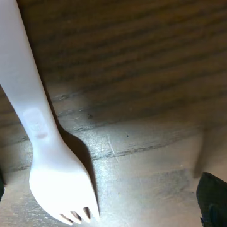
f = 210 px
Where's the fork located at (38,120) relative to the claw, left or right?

left

